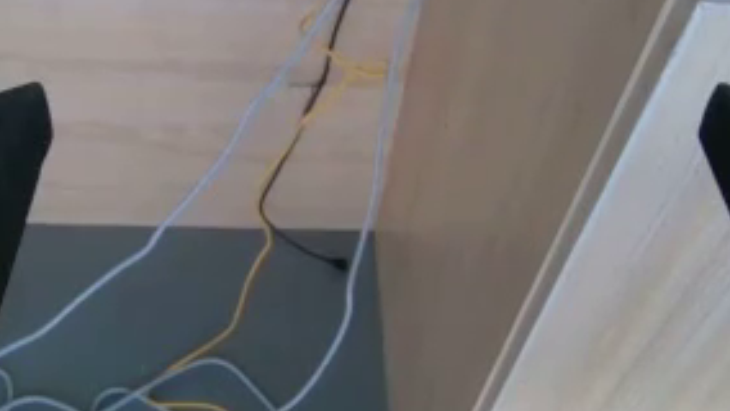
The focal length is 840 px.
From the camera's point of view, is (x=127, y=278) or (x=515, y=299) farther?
(x=127, y=278)

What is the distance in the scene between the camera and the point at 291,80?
1.04 m

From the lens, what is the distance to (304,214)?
122.1 cm

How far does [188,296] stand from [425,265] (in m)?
0.39

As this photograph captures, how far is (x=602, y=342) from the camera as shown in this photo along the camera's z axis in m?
0.59

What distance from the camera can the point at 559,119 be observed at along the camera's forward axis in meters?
0.55

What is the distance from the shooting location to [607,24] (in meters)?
0.48

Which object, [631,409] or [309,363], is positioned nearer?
[631,409]

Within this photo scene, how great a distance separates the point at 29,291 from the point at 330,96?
0.49 m

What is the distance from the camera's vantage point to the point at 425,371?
35.52 inches

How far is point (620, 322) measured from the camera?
0.57 m

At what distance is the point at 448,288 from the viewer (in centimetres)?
81.9

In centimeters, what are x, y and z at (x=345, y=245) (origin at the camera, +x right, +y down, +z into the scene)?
(-2.8, 5.8, 123.0)

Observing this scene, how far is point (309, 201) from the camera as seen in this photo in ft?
3.94

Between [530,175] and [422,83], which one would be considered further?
[422,83]

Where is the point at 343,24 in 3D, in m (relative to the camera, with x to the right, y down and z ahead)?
(-0.025, -0.202, 0.971)

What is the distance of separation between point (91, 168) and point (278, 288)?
0.30 m

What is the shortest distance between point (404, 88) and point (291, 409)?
0.42m

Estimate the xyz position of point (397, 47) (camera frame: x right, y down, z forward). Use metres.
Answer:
(0.037, -0.180, 1.000)

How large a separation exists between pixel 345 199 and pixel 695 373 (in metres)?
0.64

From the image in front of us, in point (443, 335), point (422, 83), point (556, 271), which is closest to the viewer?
point (556, 271)

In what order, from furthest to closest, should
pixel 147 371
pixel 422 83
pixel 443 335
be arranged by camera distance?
1. pixel 147 371
2. pixel 422 83
3. pixel 443 335

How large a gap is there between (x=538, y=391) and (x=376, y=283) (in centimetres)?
57.0
